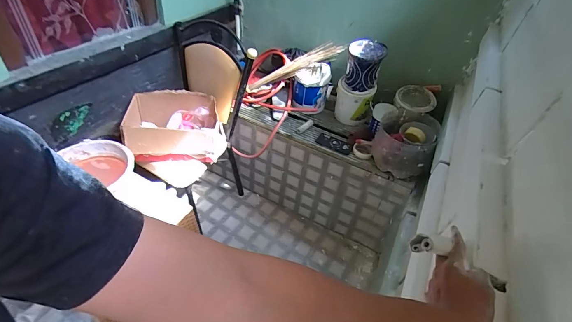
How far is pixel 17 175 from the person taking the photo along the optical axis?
20.3 centimetres

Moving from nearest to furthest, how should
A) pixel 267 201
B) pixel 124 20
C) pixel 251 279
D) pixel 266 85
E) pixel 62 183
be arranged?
pixel 62 183
pixel 251 279
pixel 124 20
pixel 266 85
pixel 267 201

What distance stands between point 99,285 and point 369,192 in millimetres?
1335

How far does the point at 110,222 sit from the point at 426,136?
1.24 metres

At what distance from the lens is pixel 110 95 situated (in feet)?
3.89

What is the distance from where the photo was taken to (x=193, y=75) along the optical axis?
1373 mm

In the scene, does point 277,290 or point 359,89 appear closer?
point 277,290

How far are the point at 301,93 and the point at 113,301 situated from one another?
1.40 m

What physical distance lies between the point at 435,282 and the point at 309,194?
1226 mm

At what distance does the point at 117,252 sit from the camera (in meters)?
0.23

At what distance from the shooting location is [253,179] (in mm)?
1769

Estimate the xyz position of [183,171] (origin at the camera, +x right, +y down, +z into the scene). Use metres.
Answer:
(-0.456, 0.044, 1.379)

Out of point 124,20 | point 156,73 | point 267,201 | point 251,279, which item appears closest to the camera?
point 251,279

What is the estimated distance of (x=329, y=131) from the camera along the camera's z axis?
149.8 centimetres

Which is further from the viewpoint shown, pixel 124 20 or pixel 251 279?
pixel 124 20

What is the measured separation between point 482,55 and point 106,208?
4.267 ft

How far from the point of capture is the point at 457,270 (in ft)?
1.34

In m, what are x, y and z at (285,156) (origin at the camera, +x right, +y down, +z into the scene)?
(-0.002, -0.024, 1.541)

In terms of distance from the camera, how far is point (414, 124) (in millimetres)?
1295

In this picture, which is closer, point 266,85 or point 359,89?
point 359,89

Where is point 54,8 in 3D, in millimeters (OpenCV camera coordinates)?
(-706, -467, 945)

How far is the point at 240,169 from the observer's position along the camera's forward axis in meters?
1.77

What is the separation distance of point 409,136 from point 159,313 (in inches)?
47.66
